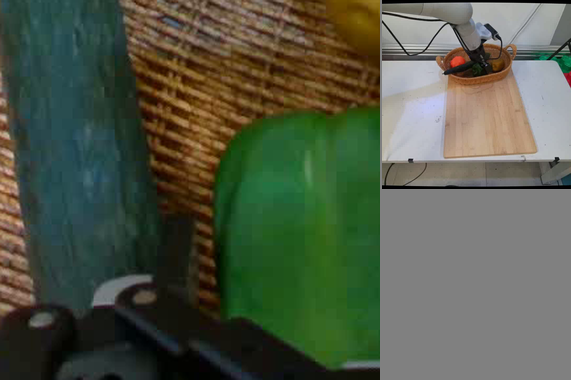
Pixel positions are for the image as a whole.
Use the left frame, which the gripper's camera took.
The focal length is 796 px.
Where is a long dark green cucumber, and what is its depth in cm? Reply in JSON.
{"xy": [69, 83], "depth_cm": 22.7}
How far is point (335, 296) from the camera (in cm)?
19.0
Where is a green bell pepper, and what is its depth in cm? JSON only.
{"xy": [346, 230], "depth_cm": 19.3}
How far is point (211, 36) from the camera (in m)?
0.26
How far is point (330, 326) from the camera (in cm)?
18.8
